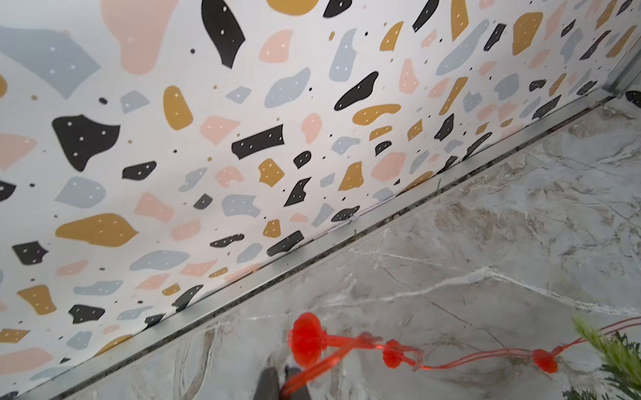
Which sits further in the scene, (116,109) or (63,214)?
(63,214)

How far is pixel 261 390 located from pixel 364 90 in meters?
0.285

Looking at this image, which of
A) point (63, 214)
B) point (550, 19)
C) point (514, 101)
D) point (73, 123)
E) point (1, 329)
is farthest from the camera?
point (514, 101)

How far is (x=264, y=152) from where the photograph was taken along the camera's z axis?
30.0 cm

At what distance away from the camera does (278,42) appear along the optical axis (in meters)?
0.233

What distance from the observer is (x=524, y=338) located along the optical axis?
39.9 centimetres

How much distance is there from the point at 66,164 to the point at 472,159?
0.544 metres

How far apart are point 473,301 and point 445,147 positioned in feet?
0.678

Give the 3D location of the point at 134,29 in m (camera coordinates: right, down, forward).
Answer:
(-0.106, -0.091, 0.174)

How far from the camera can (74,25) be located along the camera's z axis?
0.156 meters

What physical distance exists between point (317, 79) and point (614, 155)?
527mm

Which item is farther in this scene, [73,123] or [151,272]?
[151,272]

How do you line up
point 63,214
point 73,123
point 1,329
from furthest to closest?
point 1,329
point 63,214
point 73,123

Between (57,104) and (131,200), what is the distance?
0.091 meters

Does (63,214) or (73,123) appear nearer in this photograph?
(73,123)

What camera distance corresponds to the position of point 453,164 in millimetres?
555

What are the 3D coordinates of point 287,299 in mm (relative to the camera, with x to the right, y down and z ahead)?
(-45, 120, 412)

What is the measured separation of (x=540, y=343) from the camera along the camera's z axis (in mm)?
396

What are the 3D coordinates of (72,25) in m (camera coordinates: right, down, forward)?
(-0.130, -0.085, 0.156)

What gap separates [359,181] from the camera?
435 mm

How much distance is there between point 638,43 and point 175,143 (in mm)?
748

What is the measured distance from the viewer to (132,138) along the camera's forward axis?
21.5cm

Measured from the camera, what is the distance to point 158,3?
173mm
